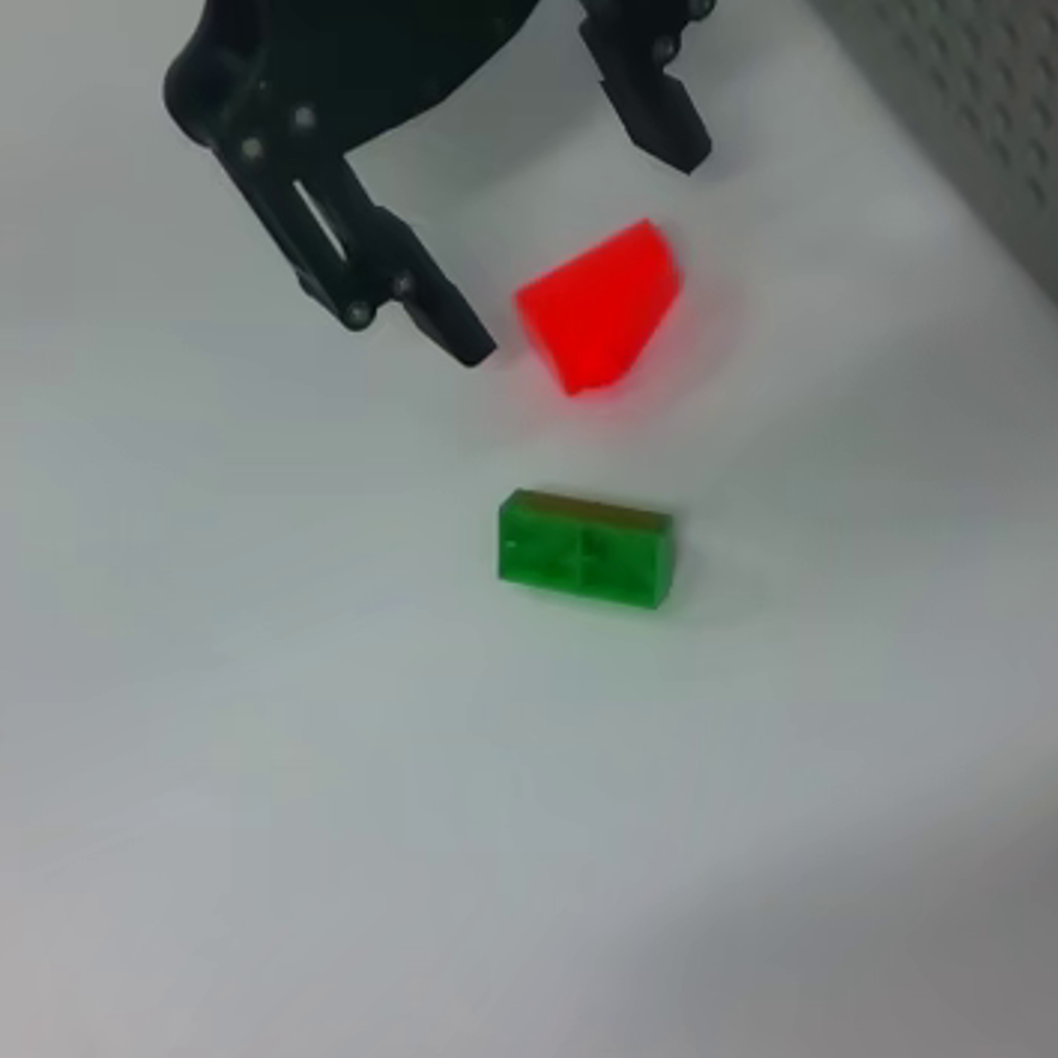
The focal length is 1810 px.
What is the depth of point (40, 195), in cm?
43.2
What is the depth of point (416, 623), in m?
0.347
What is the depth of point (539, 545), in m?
0.338
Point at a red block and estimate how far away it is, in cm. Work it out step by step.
Location: (593, 315)
Endpoints: (543, 350), (681, 272)
Apparent size = sqrt((681 - 543)^2 + (350 - 272)^2) = 159 px
Physical size ≈ 3.3 cm
Depth = focal length * physical size / apparent size = 1810 * 3.3 / 159 = 37.6 cm
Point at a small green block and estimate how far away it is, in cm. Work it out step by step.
Location: (566, 545)
Endpoints: (499, 534), (673, 564)
Apparent size = sqrt((673 - 499)^2 + (564 - 534)^2) = 177 px
Physical size ≈ 3.3 cm
Depth = focal length * physical size / apparent size = 1810 * 3.3 / 177 = 33.7 cm
